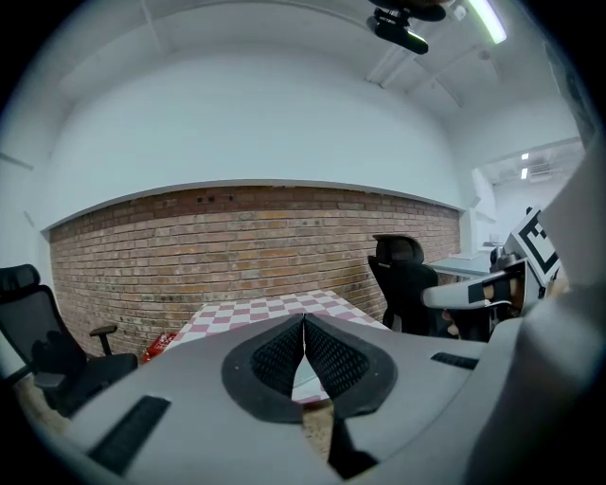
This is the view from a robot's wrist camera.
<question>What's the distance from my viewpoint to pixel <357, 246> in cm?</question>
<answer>101.2 centimetres</answer>
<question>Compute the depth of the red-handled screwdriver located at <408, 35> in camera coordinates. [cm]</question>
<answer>Not visible</answer>
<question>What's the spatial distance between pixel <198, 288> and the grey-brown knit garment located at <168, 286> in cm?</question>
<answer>Not in frame</answer>
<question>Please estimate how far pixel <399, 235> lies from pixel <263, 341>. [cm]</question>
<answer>74.2 centimetres</answer>
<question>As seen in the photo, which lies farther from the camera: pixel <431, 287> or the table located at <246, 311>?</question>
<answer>The table located at <246, 311></answer>
